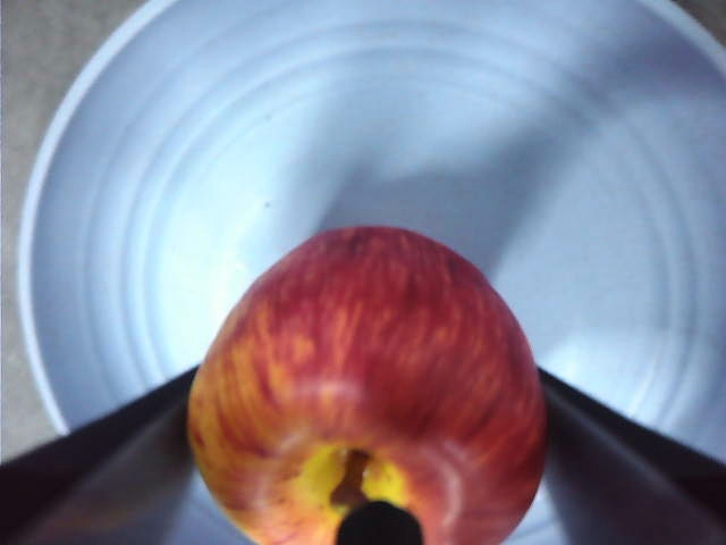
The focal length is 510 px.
> What distance is the apple at (369, 386) from the camera at?
A: 4.7 centimeters
B: 2.8 centimeters
C: 13.3 centimeters
D: 7.9 centimeters
D
> Work out which of pixel (464, 27) and pixel (229, 468) is closer to the camera.
A: pixel (464, 27)
B: pixel (229, 468)
B
> depth of the plate at (169, 169)
A: 13.8 centimeters
B: 27.4 centimeters
A
